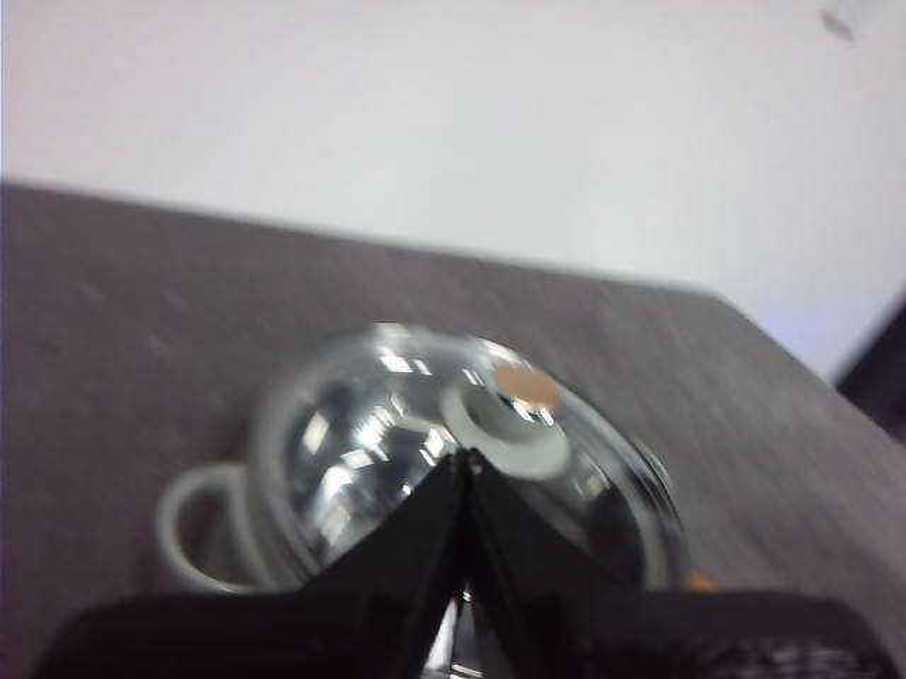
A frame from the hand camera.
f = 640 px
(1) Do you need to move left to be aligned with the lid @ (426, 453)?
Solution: yes
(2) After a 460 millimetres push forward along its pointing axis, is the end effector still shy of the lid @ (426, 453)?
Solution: no
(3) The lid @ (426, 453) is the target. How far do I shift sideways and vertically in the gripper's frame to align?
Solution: left: 22 millimetres, then down: 129 millimetres
